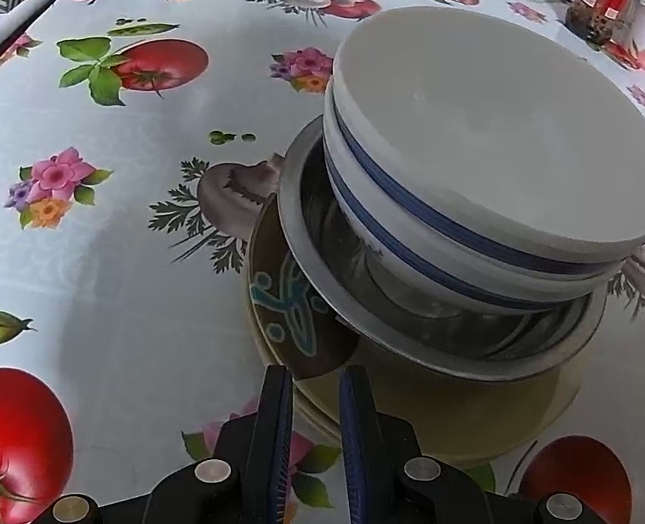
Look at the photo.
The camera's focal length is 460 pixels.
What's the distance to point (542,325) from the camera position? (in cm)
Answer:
14.6
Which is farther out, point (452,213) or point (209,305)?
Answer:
point (209,305)
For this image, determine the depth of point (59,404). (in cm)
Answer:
15.7
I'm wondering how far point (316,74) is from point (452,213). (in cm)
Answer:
23.6
